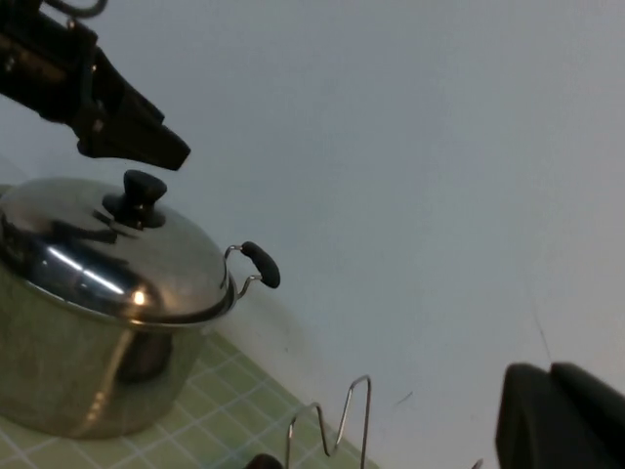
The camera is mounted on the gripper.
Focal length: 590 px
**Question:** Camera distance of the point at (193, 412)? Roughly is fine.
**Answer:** 0.61 meters

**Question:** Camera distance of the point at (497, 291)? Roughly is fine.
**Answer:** 0.59 meters

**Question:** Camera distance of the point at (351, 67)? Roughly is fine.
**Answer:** 0.66 meters

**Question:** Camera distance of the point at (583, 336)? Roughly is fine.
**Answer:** 0.56 meters

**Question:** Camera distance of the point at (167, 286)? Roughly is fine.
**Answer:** 0.49 meters

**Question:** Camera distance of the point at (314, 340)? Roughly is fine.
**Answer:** 0.71 meters

